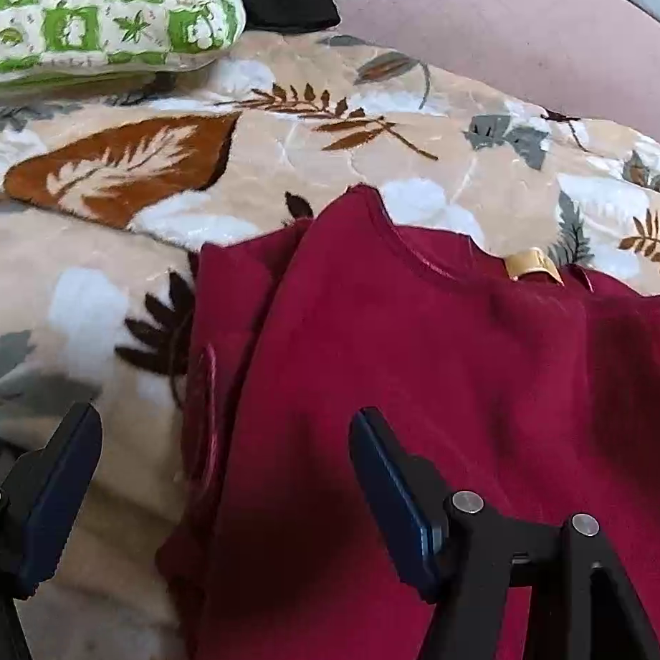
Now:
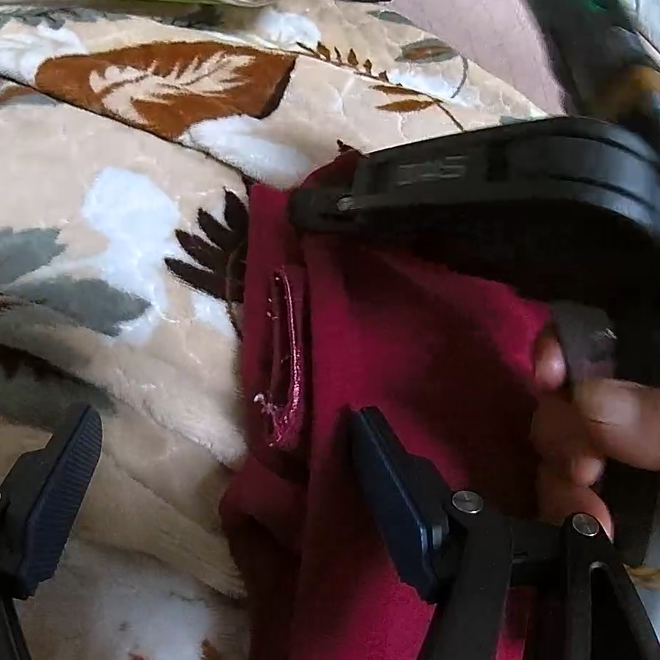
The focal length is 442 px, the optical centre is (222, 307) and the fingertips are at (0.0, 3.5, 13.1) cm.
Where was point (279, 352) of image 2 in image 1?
[203, 421]
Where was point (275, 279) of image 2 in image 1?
[203, 355]
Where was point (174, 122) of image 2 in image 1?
[120, 213]
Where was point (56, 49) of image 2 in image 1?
[19, 154]
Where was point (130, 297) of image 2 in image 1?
[86, 386]
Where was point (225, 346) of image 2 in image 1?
[165, 418]
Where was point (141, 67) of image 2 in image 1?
[95, 157]
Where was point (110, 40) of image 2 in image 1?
[66, 135]
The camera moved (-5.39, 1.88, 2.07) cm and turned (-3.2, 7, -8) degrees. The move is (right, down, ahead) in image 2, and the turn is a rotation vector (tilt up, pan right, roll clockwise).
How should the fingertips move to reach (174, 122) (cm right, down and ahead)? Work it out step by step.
Match in image 1: (120, 213)
Lens distortion: small
With the camera's turn undone = (120, 213) rotated by (3.2, -7, 8) degrees = (76, 165)
Disparity in x = 76 - 174 = -98 px
Pixels from centre = 76 - 222 = -146 px
Depth = (focal length * move right - pixels from centre * move ahead) / disparity = (442 * (-5.39) - (-146) * 2.07) / (-98) = (-2382.38 - (-302.22)) / (-98) = -2080.16 / (-98) = 21.2 cm
Right of the camera: about -2.5 cm
Down from the camera: about -9.5 cm
Offset = (right, down, depth) - fingertips = (-2.5, -9.5, 21.2) - (0.0, 3.5, 13.1) = (-2.5, -13.0, 8.1) cm
Is that point where the fingertips would close? no
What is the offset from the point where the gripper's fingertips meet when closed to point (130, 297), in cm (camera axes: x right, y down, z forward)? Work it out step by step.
Match in image 1: (86, 386)
Lens distortion: small
With the camera's turn undone = (86, 386) rotated by (3.2, -7, 8) degrees = (17, 340)
Disparity in x = 17 - 130 = -113 px
Pixels from centre = 17 - 222 = -205 px
Depth = (focal length * move right - pixels from centre * move ahead) / disparity = (442 * (-5.39) - (-205) * 2.07) / (-113) = (-2382.38 - (-424.35)) / (-113) = -1958.03 / (-113) = 17.3 cm
Right of the camera = (x - centre x) * depth / focal length = (130 - 222) * 17.3 / 442 = -3.6 cm
Down from the camera = (y - centre y) * depth / focal length = (297 - 307) * 17.3 / 442 = -0.4 cm
Offset = (right, down, depth) - fingertips = (-3.6, -0.4, 17.3) - (0.0, 3.5, 13.1) = (-3.6, -3.9, 4.2) cm
Is that point where the fingertips would close? no
